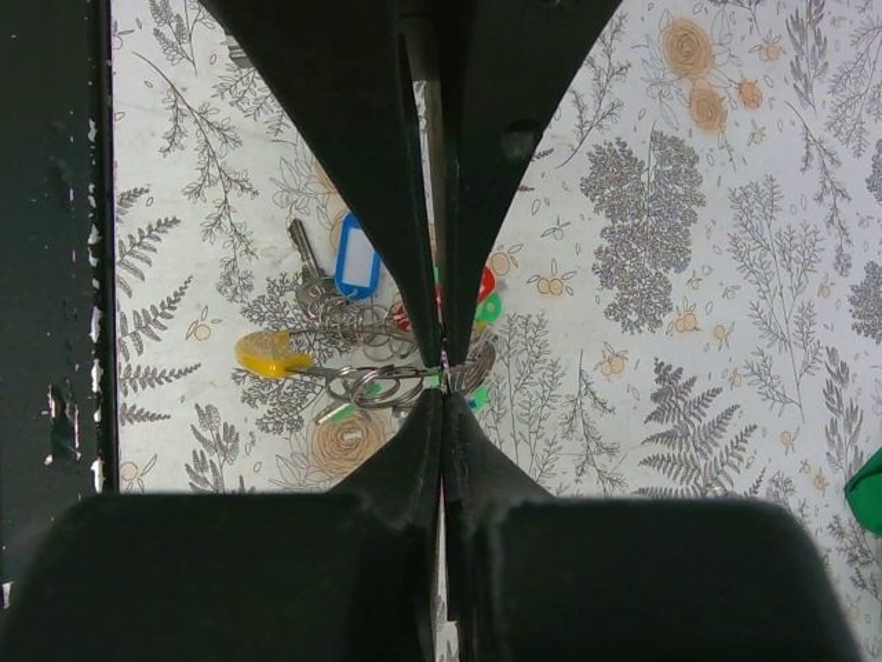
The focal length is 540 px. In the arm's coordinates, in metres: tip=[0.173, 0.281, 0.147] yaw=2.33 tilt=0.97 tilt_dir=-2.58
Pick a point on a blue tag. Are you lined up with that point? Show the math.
Blue tag: pixel (356, 276)
Spot straight below the gripper: (374, 390)
Gap right in the picture ≈ -0.011 m
Gap up in the picture ≈ 0.059 m
Picture right, in the arm's axes = (cos(yaw), sin(yaw)) = (cos(2.33), sin(2.33)) = (-0.688, 0.725)
Picture up, in the arm's axes = (-sin(yaw), cos(yaw)) = (-0.725, -0.688)
Move = gap right · picture right + gap up · picture up = -0.011 · (-0.688, 0.725) + 0.059 · (-0.725, -0.688) = (-0.035, -0.049) m
Goal = tip + move = (0.173, 0.281) + (-0.035, -0.049) = (0.138, 0.232) m
Distance to move = √((-0.035)² + (-0.049)²) = 0.060 m
Lined up (within 0.02 m)? 0.060 ≥ 0.02, so no
